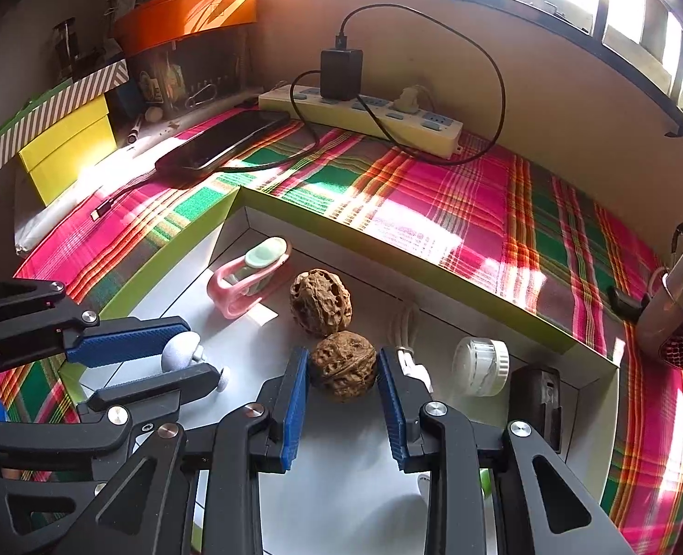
What distance separates the spot at [267, 427] from the camera? (in m) 0.074m from the camera.
What distance separates the spot at [119, 240] from the camera? (in m) 0.177m from the camera.
What distance separates the spot at [454, 83] from the camera? (in m) 0.298m from the camera.
